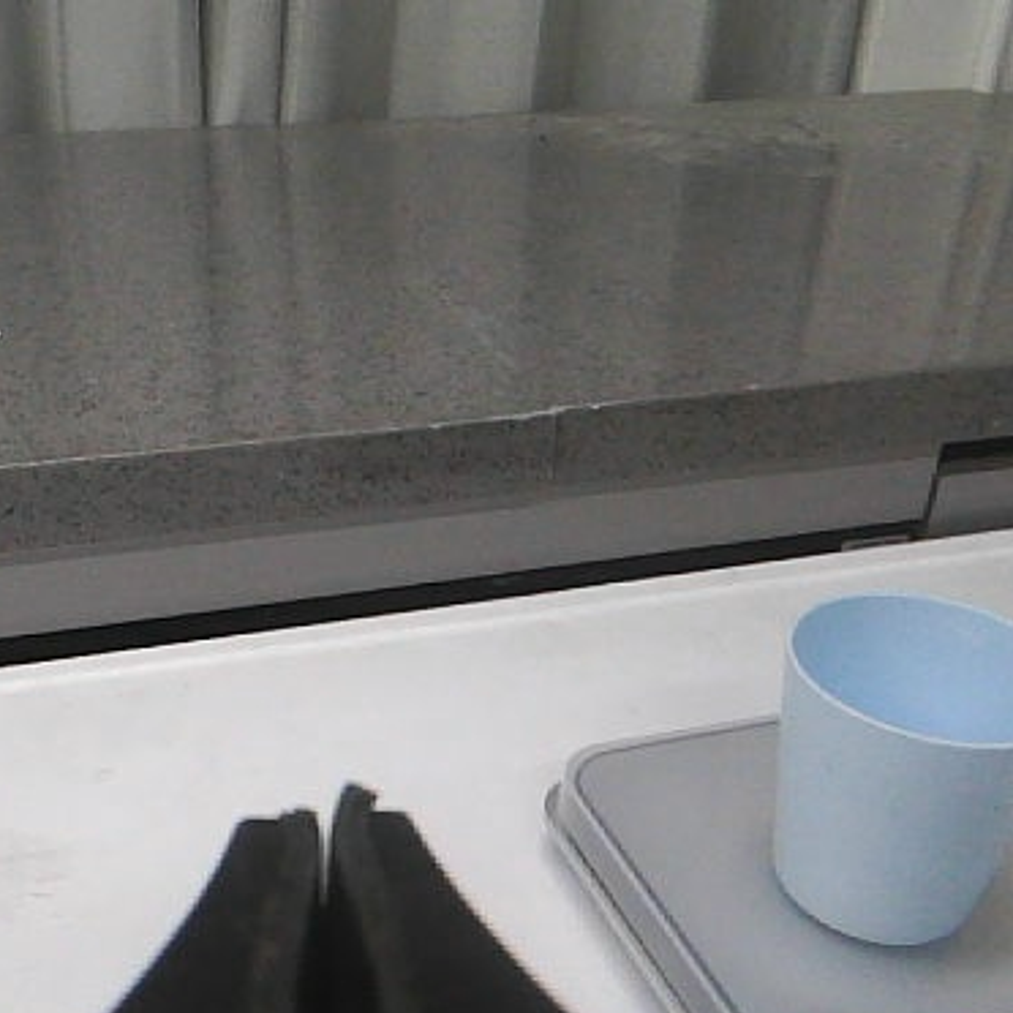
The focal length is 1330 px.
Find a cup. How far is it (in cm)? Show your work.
Location: (878, 801)
Endpoints: (814, 915), (969, 606)
Size in pixels = √((969 − 814)² + (915 − 606)²) = 346 px
Real size ≈ 10.1 cm
Distance from the camera = focal length × real size / size in pixels = 1330 × 10.1 / 346 = 38.8 cm
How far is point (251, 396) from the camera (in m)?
0.60
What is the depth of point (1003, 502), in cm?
69.8
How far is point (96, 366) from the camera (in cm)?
62.8
